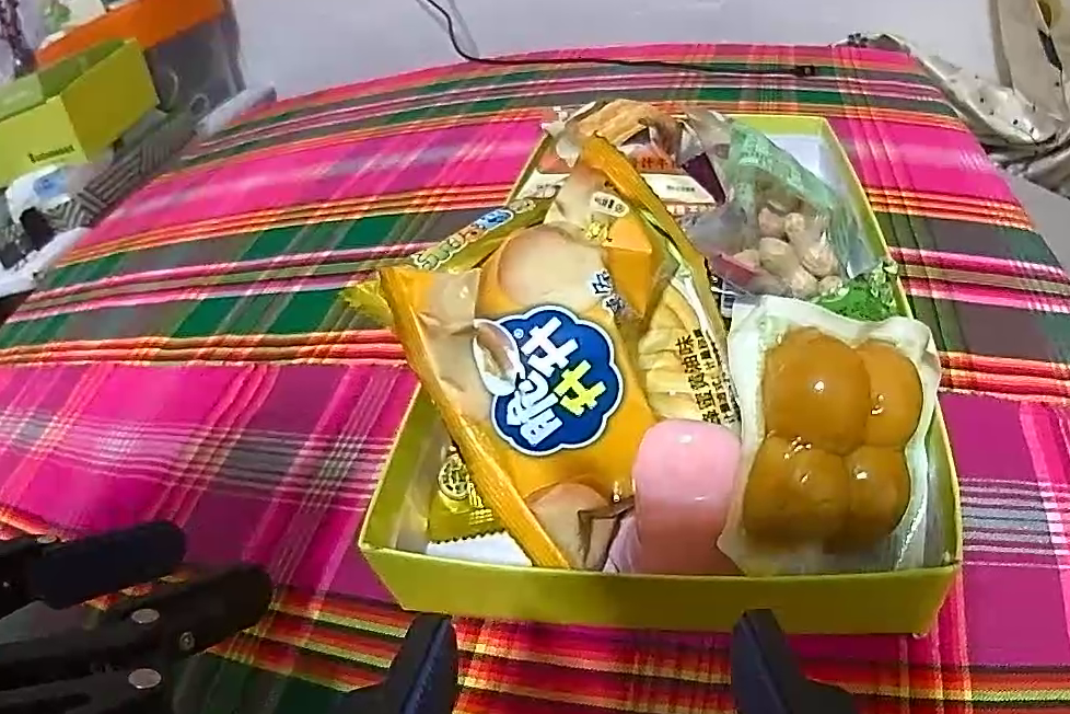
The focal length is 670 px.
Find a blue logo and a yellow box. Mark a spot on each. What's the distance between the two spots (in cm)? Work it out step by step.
Blue logo: pixel (563, 398), depth ≈ 16.6 cm
Yellow box: pixel (904, 600), depth ≈ 14.6 cm
Gap across the image ≈ 9.5 cm
Depth gap = 16.6 − 14.6 = 2.0 cm
Straight-line distance = √(gap across the image² + depth gap²) = √(9.5² + 2.0²) = 9.7 cm
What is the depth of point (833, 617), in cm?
15.5
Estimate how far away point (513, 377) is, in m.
0.166
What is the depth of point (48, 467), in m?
0.268
